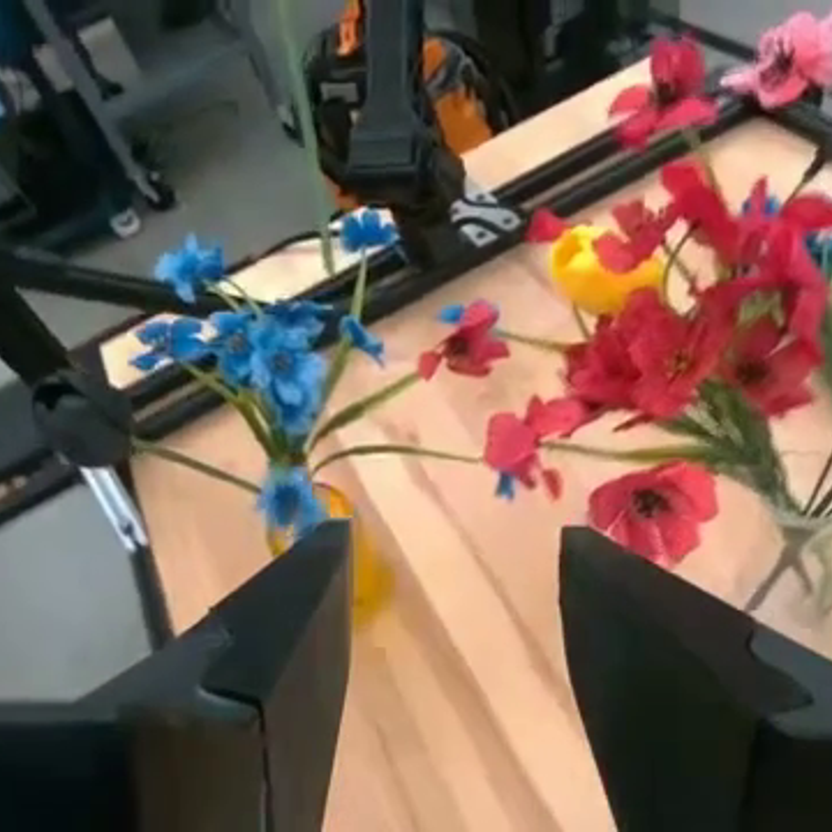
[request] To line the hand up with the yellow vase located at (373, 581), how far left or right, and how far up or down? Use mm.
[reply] 24 mm left; 237 mm down
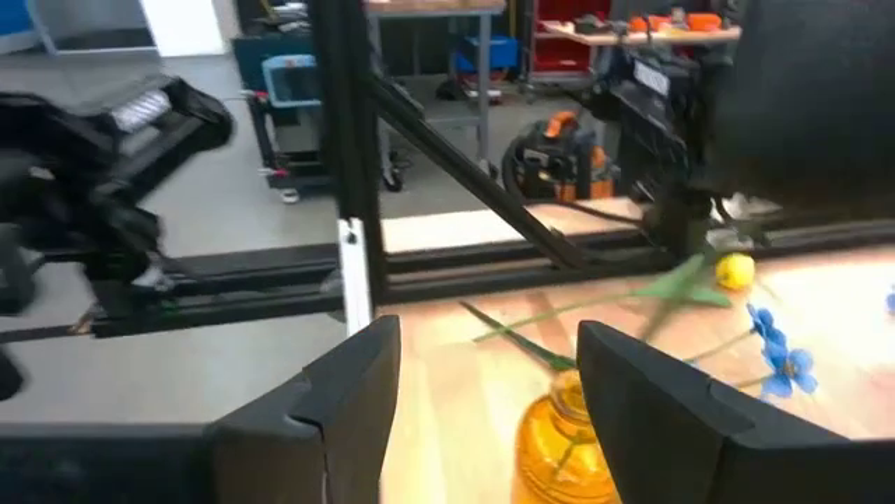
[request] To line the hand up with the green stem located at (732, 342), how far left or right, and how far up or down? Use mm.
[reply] 253 mm right; 167 mm down
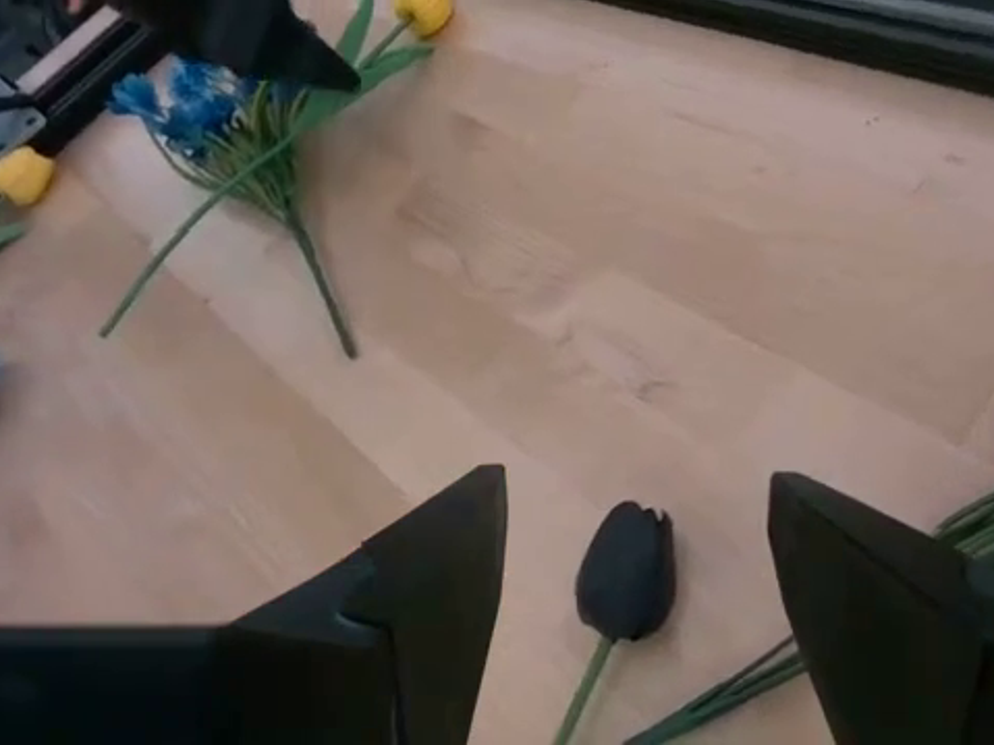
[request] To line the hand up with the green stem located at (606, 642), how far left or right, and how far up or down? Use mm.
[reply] 1 mm left; 113 mm down
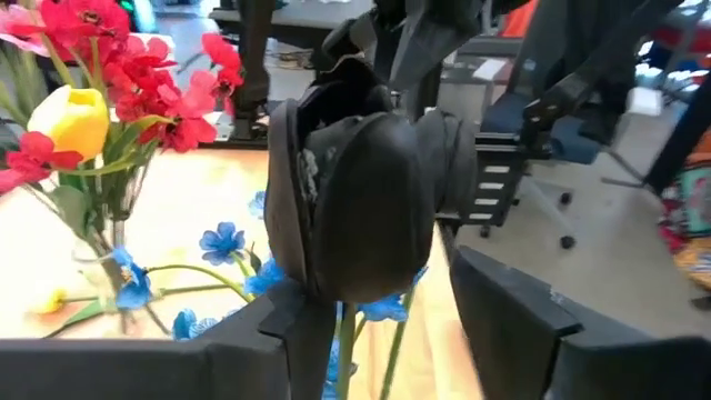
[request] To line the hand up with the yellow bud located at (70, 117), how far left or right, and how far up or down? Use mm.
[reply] 163 mm left; 34 mm up
